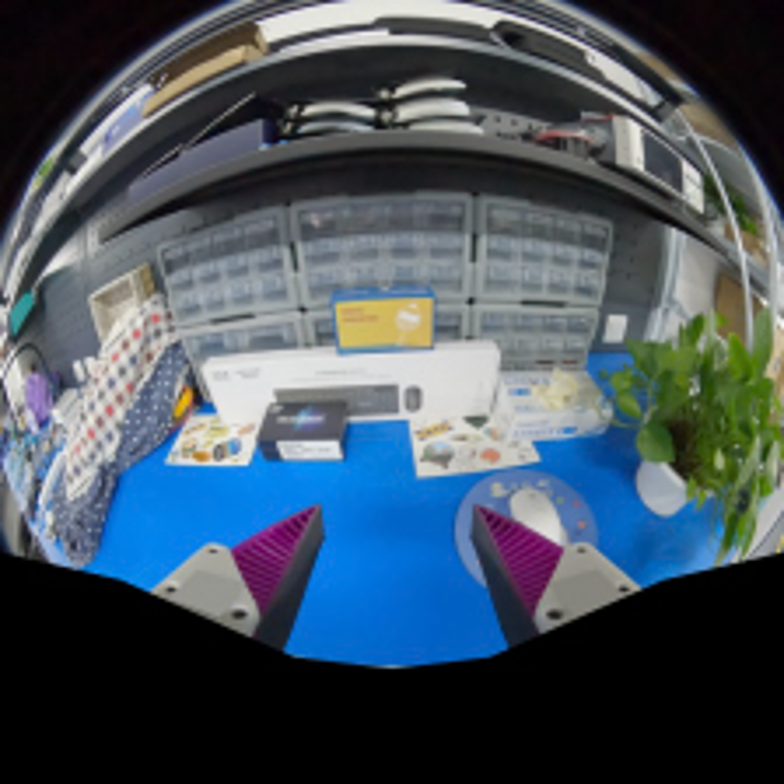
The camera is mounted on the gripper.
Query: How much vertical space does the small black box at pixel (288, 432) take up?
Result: 5.4 cm
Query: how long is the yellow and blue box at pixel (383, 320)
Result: 14.5 cm
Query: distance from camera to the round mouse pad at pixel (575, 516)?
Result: 35.8 cm
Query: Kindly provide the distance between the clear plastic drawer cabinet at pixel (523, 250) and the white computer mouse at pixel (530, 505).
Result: 39.8 cm
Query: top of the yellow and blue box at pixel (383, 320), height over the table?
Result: 23.2 cm
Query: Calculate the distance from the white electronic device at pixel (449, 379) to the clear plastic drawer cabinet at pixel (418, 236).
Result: 23.9 cm
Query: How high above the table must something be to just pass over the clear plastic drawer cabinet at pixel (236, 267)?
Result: 36.2 cm
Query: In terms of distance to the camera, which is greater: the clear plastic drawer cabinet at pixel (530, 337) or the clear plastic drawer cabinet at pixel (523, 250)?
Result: the clear plastic drawer cabinet at pixel (530, 337)
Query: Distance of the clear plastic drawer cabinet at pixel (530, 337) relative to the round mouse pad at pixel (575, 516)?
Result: 33.3 cm
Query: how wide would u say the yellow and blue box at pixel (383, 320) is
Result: 9.6 cm
